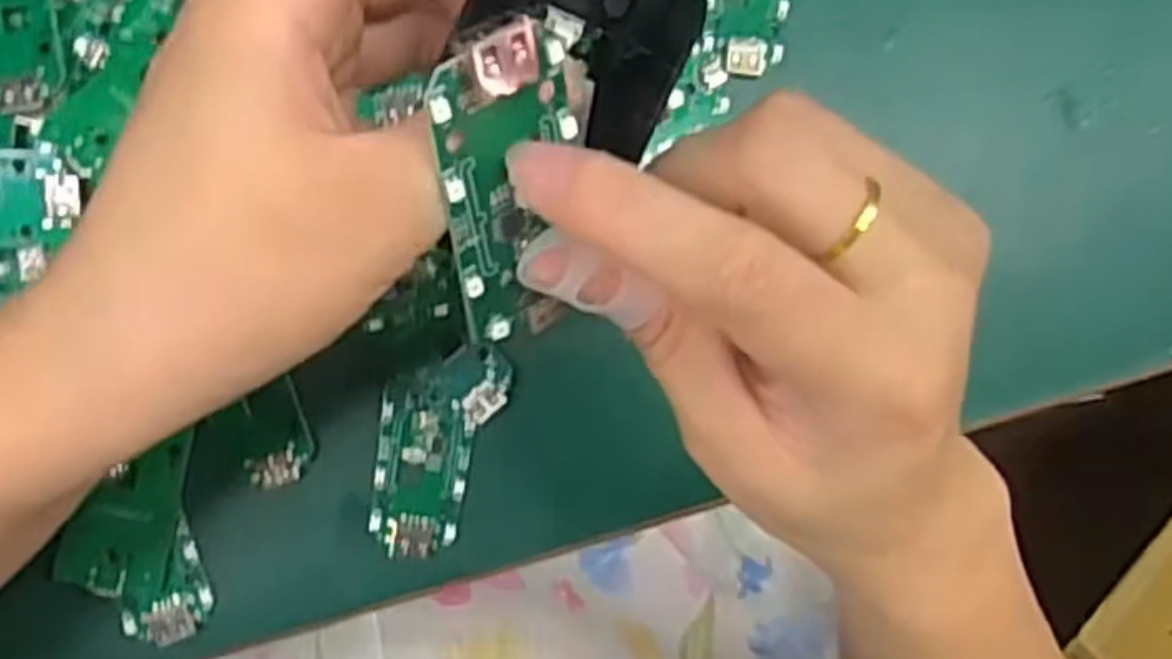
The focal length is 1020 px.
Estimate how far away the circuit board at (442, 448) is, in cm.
33.7
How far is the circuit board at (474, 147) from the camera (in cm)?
18.9
